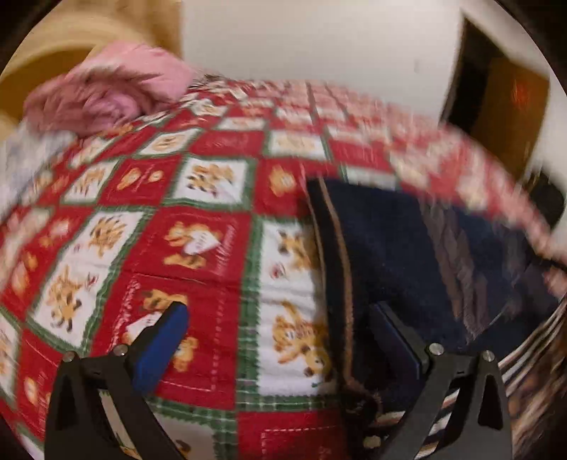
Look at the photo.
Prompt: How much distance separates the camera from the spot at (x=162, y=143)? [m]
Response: Roughly 0.268 m.

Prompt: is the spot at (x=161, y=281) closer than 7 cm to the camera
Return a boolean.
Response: False

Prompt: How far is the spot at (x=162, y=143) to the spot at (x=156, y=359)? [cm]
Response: Looks like 30.2 cm.

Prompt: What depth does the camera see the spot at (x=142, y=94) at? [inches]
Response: The camera is 13.7 in from the spot at (x=142, y=94).

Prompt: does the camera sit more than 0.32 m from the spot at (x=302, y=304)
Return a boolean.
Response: False

